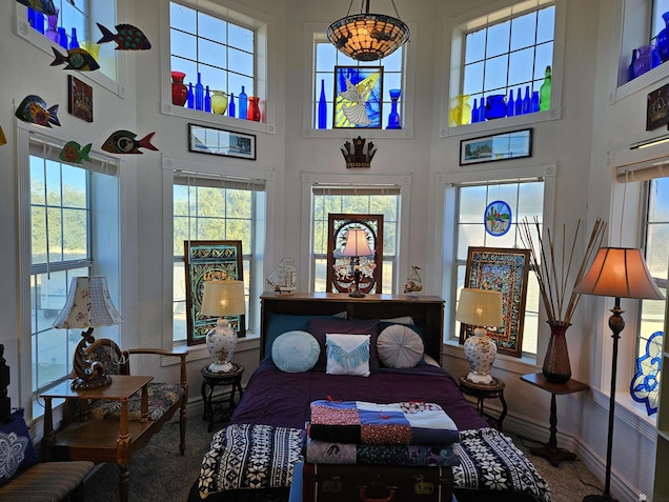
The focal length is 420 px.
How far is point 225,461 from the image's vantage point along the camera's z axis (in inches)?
82.3

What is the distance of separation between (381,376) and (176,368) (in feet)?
6.24

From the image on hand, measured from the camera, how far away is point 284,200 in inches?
175

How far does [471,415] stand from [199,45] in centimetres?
393

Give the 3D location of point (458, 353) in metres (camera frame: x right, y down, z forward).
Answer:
(1.22, 1.00, 4.14)

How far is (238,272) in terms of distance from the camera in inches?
169

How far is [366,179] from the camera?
14.4ft

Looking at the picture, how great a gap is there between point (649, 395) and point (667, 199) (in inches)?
50.6

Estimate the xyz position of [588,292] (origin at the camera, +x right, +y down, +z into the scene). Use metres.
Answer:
(1.51, 0.24, 2.50)

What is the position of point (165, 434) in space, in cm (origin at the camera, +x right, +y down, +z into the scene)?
(-143, 155, 356)

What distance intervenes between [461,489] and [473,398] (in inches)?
88.9

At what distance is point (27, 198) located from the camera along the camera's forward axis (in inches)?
94.8

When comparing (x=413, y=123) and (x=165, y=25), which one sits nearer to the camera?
(x=165, y=25)

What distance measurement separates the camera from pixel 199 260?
4.05 m

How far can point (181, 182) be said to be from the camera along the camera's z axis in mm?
3877

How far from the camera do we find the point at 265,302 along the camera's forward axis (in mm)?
4048

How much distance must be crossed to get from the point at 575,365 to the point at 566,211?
126cm

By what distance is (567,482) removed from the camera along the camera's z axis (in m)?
2.99

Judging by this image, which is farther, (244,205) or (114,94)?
(244,205)

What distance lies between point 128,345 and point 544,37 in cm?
444

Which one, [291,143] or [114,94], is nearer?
[114,94]
